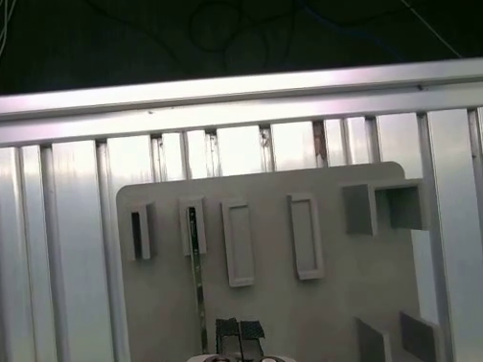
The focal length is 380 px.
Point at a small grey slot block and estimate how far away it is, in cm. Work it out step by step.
Position in the image: (302, 203)
Edge pixels: (301, 193), (310, 279)
Apparent size = sqrt((310 - 301)^2 + (279 - 193)^2) = 86 px
Actual size ≈ 5.8 cm
Distance = focal length * actual size / apparent size = 380 * 5.8 / 86 = 25.6 cm
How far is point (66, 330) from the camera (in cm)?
26.9
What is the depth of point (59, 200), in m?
0.273
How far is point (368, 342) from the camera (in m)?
0.252
